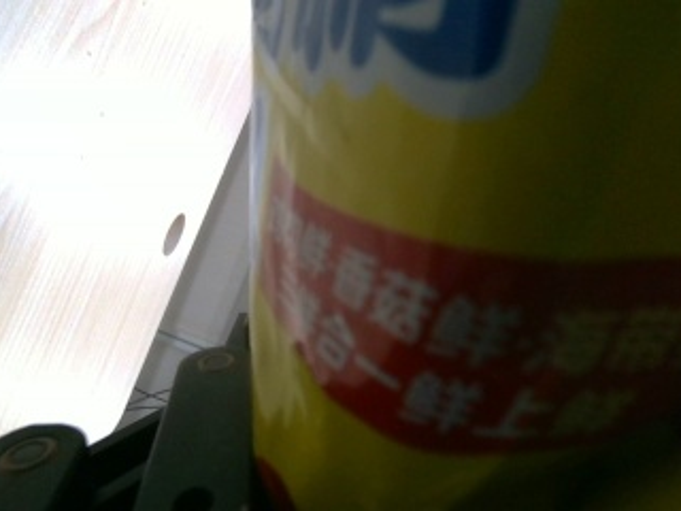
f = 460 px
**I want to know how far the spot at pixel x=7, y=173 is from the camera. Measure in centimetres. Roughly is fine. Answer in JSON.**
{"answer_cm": 23}

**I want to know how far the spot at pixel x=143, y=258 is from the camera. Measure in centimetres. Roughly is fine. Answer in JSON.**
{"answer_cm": 45}

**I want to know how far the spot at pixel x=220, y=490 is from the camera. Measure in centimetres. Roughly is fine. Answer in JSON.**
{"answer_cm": 6}

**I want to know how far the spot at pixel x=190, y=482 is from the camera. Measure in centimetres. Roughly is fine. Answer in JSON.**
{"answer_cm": 6}

